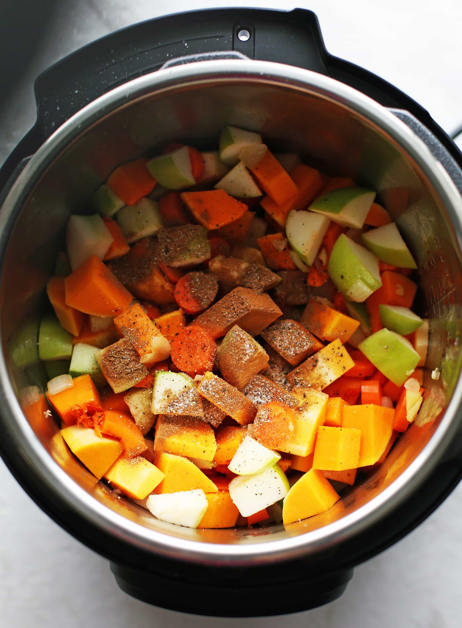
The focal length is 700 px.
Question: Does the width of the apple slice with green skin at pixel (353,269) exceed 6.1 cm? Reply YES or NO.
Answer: NO

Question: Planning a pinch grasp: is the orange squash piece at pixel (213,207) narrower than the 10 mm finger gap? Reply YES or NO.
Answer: NO

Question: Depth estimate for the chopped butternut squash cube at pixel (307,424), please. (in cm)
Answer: It's about 36.5 cm away.

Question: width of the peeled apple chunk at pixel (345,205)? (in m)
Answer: Something like 0.021 m.

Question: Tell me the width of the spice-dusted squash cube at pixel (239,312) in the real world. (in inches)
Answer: Best guess: 0.9 in.

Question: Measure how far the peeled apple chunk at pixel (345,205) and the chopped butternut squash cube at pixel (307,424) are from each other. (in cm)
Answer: Roughly 11.9 cm.

